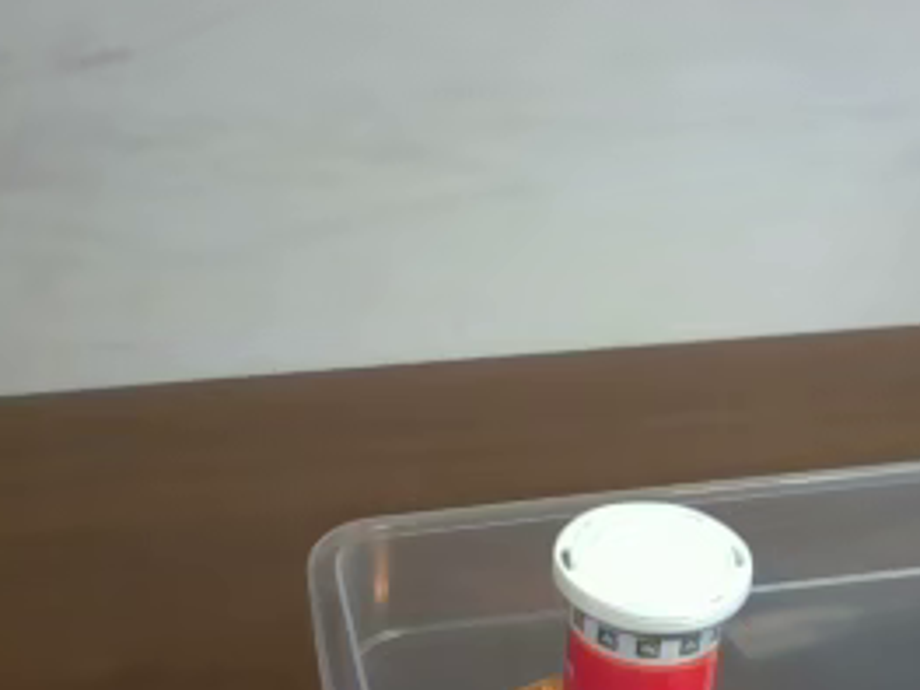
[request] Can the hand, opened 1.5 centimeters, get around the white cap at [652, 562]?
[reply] no
